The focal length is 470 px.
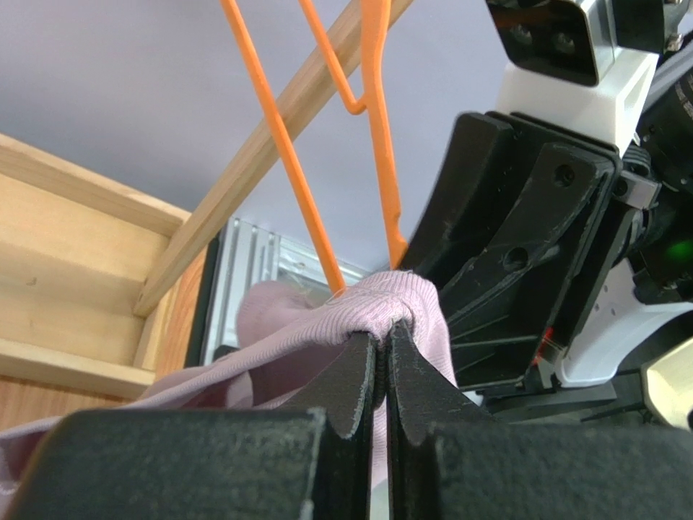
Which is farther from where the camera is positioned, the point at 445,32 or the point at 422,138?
the point at 422,138

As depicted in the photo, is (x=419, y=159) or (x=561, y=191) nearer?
(x=561, y=191)

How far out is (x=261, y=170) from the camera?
1.263 feet

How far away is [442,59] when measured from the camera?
525 mm

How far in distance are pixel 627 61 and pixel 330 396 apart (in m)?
0.157

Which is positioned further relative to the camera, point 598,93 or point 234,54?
point 234,54

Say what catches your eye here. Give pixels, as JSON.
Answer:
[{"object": "orange hanger", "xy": [291, 162]}]

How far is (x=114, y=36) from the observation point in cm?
50.1

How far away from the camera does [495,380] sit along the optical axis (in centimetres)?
19.3

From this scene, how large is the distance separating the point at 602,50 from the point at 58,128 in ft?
2.046

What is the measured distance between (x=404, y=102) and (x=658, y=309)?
0.380 meters

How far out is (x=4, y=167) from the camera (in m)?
0.561

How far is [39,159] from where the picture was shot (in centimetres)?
55.7

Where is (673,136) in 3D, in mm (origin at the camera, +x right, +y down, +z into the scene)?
(148, -56, 199)

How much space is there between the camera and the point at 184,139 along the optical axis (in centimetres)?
61.2

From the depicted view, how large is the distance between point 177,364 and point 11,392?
0.163 metres

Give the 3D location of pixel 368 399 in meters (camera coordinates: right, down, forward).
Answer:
(0.004, 0.025, 0.083)

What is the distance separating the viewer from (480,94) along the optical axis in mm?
563
